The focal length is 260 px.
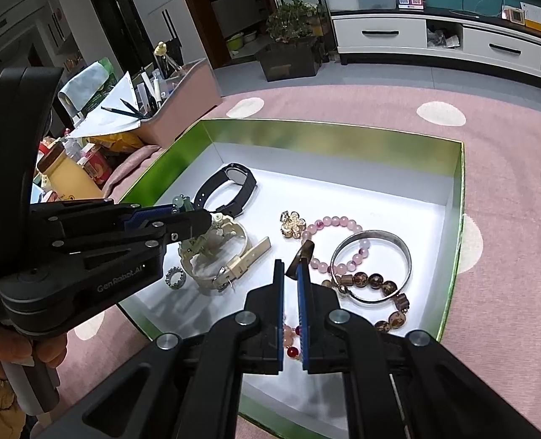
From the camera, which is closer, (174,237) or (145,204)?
(174,237)

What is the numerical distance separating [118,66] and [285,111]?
12.529ft

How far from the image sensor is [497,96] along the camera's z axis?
2.909 ft

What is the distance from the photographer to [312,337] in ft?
0.238

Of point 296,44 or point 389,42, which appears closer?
point 389,42

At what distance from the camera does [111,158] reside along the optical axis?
0.482 m

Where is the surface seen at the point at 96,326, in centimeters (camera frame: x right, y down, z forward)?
(-20.6, 12.8, 23.4)

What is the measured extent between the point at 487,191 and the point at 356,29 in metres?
1.589

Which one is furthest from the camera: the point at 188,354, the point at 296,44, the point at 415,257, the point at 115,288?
the point at 296,44

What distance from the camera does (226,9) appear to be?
7.530 ft

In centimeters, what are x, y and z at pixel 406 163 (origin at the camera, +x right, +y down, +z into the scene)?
(11.0, -4.5, 18.6)

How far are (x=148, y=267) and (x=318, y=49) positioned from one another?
181.4 cm

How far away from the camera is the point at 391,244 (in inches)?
7.62

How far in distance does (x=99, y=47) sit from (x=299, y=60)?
3.045 m

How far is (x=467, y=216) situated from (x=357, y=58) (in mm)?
1696

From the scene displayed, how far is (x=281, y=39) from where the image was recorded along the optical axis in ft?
5.108

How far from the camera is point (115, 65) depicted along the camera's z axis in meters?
2.709

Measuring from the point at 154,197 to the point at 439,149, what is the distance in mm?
275

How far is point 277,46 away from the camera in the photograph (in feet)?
4.894

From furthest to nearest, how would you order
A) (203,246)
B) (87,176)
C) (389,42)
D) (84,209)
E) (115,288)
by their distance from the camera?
1. (389,42)
2. (87,176)
3. (203,246)
4. (84,209)
5. (115,288)

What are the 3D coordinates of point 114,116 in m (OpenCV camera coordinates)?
(-0.327, -0.202, 0.431)

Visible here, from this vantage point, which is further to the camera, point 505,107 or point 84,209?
point 505,107

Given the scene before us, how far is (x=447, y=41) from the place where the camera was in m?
1.026
